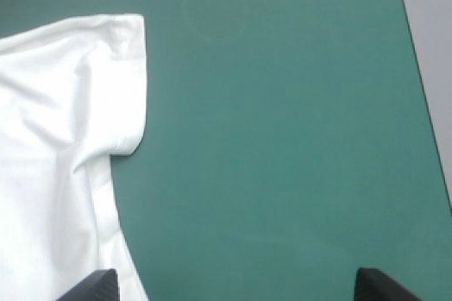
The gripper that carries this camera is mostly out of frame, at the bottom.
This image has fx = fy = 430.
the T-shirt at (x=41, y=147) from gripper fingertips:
0.268 m
